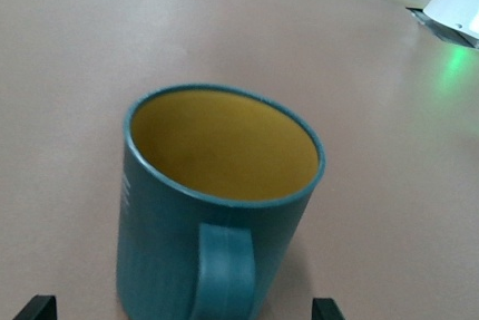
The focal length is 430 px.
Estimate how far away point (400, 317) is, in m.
0.233
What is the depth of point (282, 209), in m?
0.148
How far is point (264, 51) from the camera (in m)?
0.517
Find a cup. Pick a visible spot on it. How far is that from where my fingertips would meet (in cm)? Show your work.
Where the fingertips would meet: pixel (185, 305), depth: about 16.4 cm
Cup: pixel (223, 165), depth: about 21.5 cm
Ahead = object depth - fingertip depth = 21.5 - 16.4 = 5.1 cm
Right of the fingertips: about 1.6 cm
Down from the fingertips: about -5.0 cm
Straight-line distance = sqrt(ahead^2 + right^2 + down^2) = sqrt(5.1^2 + 1.6^2 + (-5.0)^2) = 7.3 cm
